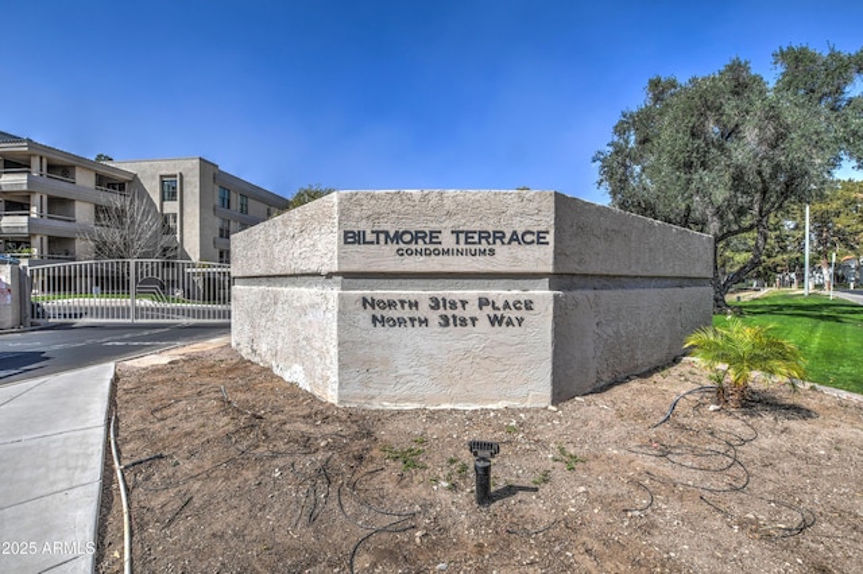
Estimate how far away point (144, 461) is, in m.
4.02
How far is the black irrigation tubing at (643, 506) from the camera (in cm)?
333.6
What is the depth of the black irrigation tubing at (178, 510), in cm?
324.4
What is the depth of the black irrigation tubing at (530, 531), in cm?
301.4
